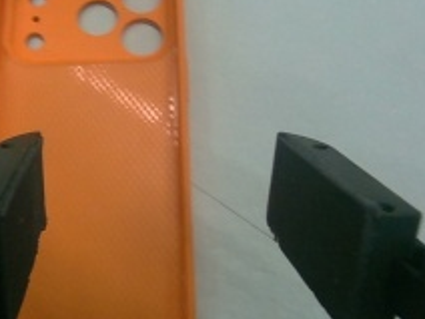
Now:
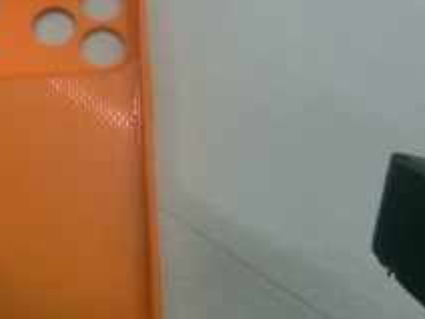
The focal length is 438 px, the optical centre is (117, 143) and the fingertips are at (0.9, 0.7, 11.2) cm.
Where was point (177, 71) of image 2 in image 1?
[211, 60]
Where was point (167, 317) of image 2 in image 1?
[197, 281]
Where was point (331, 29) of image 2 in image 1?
[354, 24]
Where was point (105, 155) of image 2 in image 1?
[144, 136]
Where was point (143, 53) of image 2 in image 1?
[179, 43]
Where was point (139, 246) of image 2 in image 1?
[173, 219]
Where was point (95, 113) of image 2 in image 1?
[136, 98]
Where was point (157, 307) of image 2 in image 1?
[189, 272]
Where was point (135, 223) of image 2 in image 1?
[170, 197]
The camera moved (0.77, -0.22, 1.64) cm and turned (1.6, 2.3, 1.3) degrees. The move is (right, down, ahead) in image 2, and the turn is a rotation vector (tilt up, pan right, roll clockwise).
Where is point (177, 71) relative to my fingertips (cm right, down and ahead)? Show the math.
Match in image 1: (211, 60)
Lens distortion: small
Without the rotation = (211, 60) rotated by (-1.6, -2.3, -1.3) degrees = (191, 71)
Shift in x = 191 - 177 = 14 px
Pixels from centre = 191 - 117 = 74 px
Depth = (focal length × move right - pixels from centre × move ahead) / shift = (438 × 0.77 - 74 × 1.64) / 14 = (337.26 - 121.36) / 14 = 215.9 / 14 = 15.4 cm
Right of the camera = (x - centre x) × depth / focal length = (177 - 117) × 15.4 / 438 = 2.1 cm
Down from the camera = (y - centre y) × depth / focal length = (71 - 143) × 15.4 / 438 = -2.5 cm
Offset = (right, down, depth) - fingertips = (2.1, -2.5, 15.4) - (0.9, 0.7, 11.2) = (1.2, -3.2, 4.2) cm
If I closed now, would that point be between the fingertips? no
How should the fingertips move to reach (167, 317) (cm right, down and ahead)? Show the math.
Match in image 1: (197, 281)
Lens distortion: small
Without the rotation = (197, 281) rotated by (-1.6, -2.3, -1.3) degrees = (183, 292)
Shift in y = 292 - 317 = -25 px
Pixels from centre = 292 - 143 = 149 px
Depth = (focal length × move down - pixels from centre × move ahead) / shift = (438 × (-0.22) - 149 × 1.64) / (-25) = (-96.36 - 244.36) / (-25) = -340.72 / (-25) = 13.6 cm
Right of the camera = (x - centre x) × depth / focal length = (167 - 117) × 13.6 / 438 = 1.6 cm
Down from the camera = (y - centre y) × depth / focal length = (317 - 143) × 13.6 / 438 = 5.4 cm
Offset = (right, down, depth) - fingertips = (1.6, 5.4, 13.6) - (0.9, 0.7, 11.2) = (0.7, 4.7, 2.4) cm
If I closed now, would that point be between the fingertips? no
